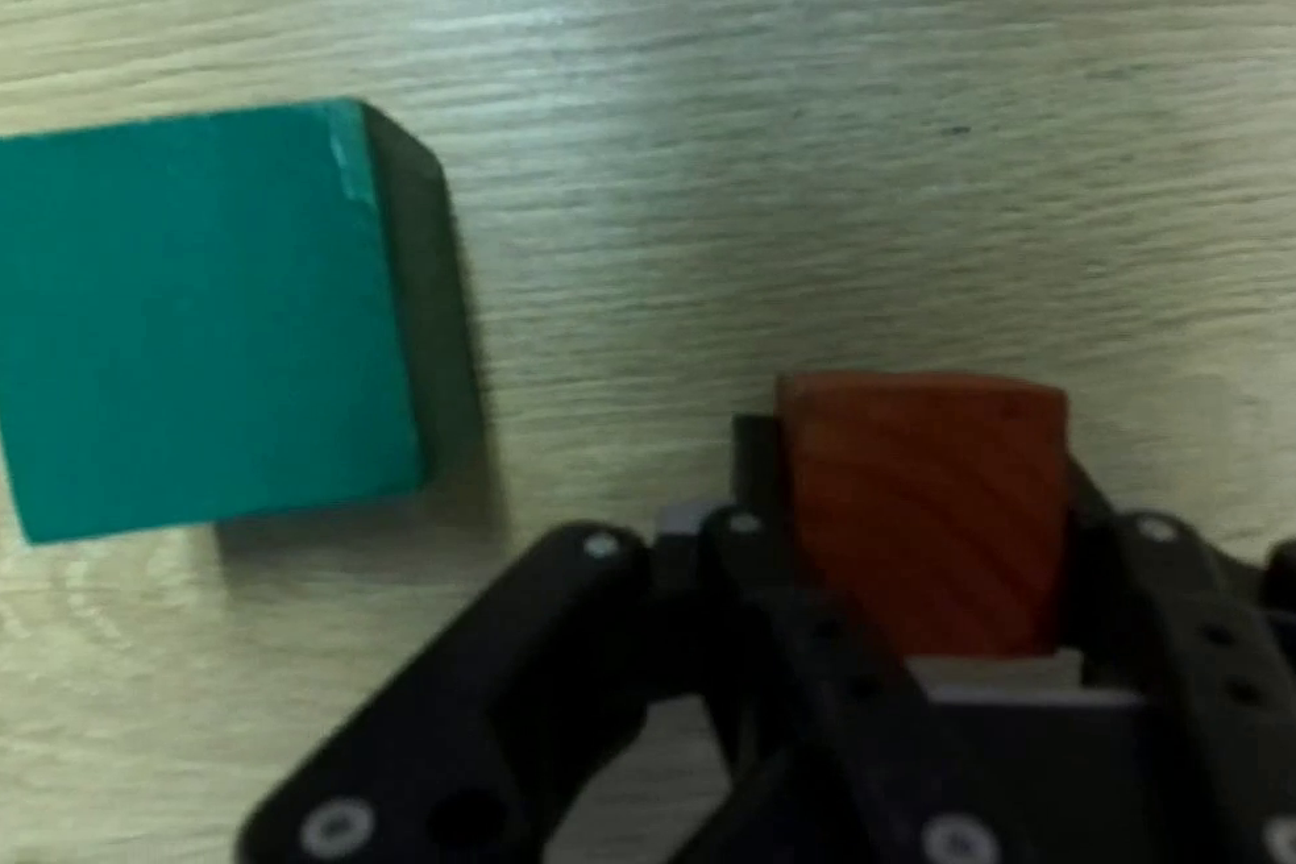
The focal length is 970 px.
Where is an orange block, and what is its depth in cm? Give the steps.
Location: (925, 509)
Edge pixels: (792, 513), (1068, 516)
Span in the image = sqrt((1068 - 792)**2 + (516 - 513)**2) = 276 px
Physical span ~ 3.9 cm
Depth = focal length * physical span / span in the image = 970 * 3.9 / 276 = 13.7 cm
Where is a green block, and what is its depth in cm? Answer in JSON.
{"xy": [187, 323], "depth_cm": 11.8}
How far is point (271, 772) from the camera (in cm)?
17.4
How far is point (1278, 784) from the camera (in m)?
0.074
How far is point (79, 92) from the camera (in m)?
0.162
